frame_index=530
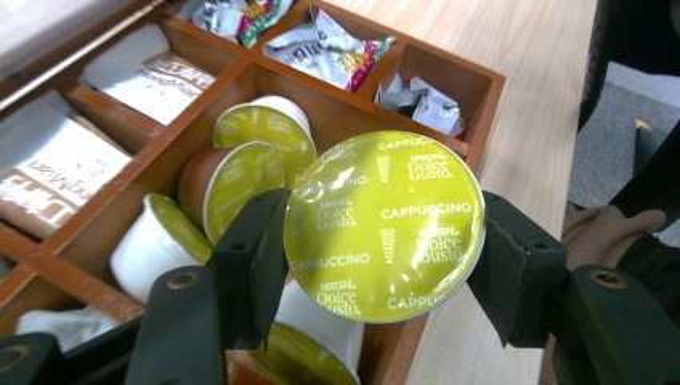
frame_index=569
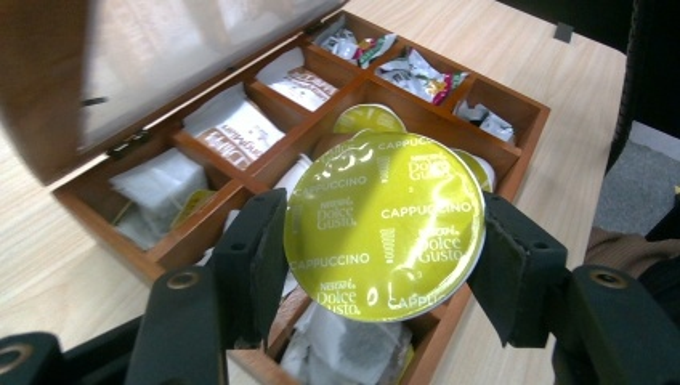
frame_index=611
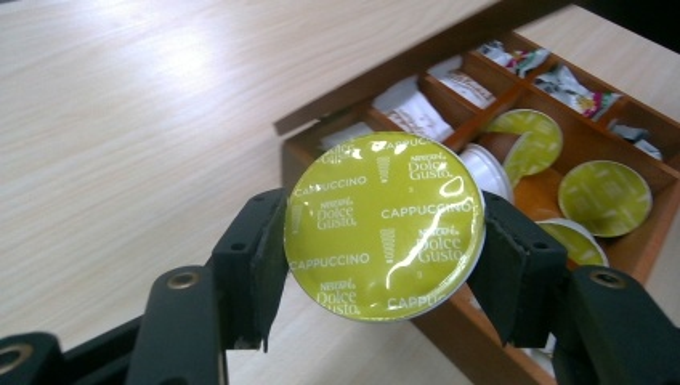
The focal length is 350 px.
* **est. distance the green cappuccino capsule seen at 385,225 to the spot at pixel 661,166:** 27 centimeters
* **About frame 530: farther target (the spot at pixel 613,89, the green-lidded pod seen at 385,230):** the spot at pixel 613,89
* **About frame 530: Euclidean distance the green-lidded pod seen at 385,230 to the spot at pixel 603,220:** 28 centimeters
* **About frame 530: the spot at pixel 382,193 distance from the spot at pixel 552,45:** 32 centimeters
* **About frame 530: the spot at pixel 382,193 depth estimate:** 8 centimeters
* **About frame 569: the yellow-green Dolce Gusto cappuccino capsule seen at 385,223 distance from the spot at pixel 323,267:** 2 centimeters
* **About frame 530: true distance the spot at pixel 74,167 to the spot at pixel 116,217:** 4 centimeters
